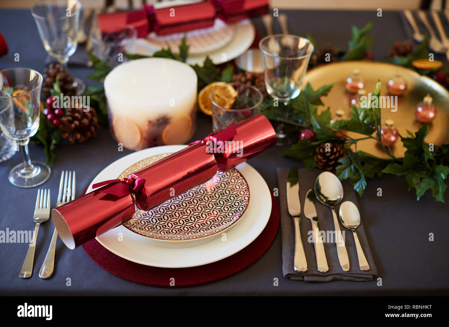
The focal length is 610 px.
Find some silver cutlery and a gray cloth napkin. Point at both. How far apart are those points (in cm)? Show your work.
Silver cutlery: at (61, 200), depth ≈ 92.1 cm
Gray cloth napkin: at (324, 226), depth ≈ 88.5 cm
Gap in the image plane ≈ 39.5 cm
Depth gap = 92.1 − 88.5 = 3.6 cm
Straight-line distance = √(gap in the image plane² + depth gap²) = √(39.5² + 3.6²) = 39.7 cm
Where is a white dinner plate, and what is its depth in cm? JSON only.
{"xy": [197, 249], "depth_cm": 82.9}
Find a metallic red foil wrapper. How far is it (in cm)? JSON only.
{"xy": [159, 183], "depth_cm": 86.5}
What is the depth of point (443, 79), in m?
1.177
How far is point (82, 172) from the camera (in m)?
0.985
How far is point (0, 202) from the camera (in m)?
0.919
